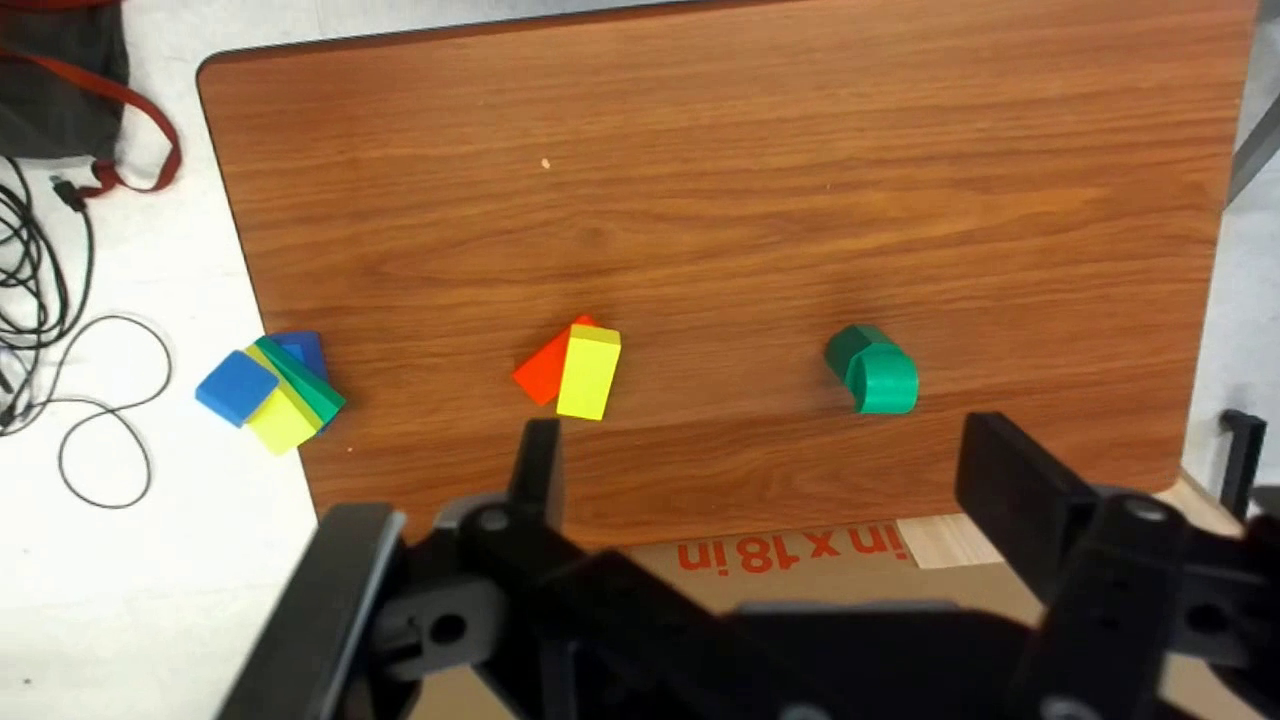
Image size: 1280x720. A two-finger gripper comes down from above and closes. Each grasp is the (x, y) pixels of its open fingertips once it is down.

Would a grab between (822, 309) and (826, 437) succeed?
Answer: No

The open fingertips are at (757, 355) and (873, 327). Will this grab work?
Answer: No

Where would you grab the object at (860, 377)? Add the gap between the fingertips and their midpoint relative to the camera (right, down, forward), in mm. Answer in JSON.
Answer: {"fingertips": [[868, 304], [869, 433]], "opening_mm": 82, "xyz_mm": [135, 5, 436]}

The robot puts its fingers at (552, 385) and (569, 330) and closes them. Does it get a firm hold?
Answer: No

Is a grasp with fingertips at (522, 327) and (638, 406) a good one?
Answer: Yes

